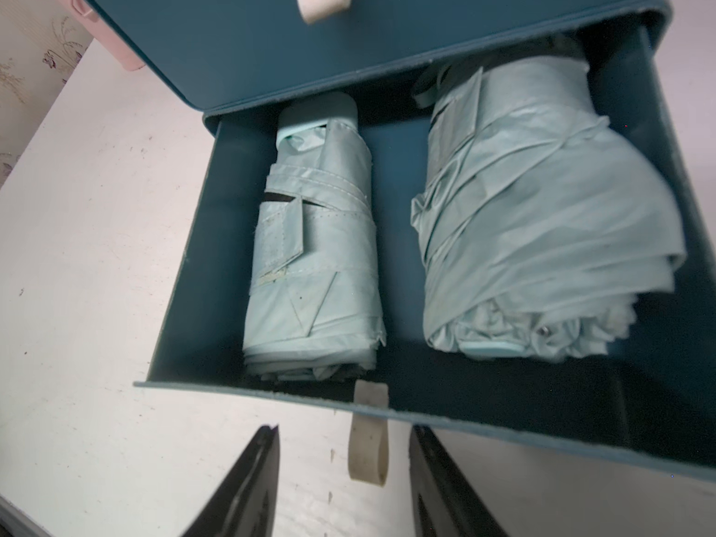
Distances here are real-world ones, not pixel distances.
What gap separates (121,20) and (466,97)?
0.448 ft

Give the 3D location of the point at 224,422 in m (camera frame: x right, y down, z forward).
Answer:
(-0.076, 0.081, 0.170)

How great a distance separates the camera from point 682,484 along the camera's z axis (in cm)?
11.1

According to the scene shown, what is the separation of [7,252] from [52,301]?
0.143 meters

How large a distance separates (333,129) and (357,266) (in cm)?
6.9

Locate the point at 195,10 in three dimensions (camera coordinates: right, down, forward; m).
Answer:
(-0.060, -0.088, 0.109)

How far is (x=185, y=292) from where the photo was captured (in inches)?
5.36

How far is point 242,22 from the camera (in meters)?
0.112

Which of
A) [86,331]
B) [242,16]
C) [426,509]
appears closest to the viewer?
[426,509]

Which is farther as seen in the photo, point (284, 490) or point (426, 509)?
point (284, 490)

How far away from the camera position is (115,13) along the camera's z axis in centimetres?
11.1

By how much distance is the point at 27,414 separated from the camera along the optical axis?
224mm

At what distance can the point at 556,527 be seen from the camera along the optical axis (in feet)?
0.380

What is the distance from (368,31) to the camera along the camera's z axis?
110mm

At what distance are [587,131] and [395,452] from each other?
0.433 ft

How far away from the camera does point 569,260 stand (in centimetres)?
8.9

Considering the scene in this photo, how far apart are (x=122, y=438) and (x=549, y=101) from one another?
0.275m

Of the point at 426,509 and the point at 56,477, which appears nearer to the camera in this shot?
the point at 426,509

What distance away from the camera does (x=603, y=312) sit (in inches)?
3.52

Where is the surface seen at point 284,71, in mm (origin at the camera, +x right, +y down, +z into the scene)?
(-31, -77, 128)

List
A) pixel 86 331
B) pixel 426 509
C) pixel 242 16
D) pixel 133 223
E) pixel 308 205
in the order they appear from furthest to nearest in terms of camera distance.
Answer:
pixel 133 223
pixel 86 331
pixel 308 205
pixel 242 16
pixel 426 509

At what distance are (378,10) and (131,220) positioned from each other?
27.3 centimetres
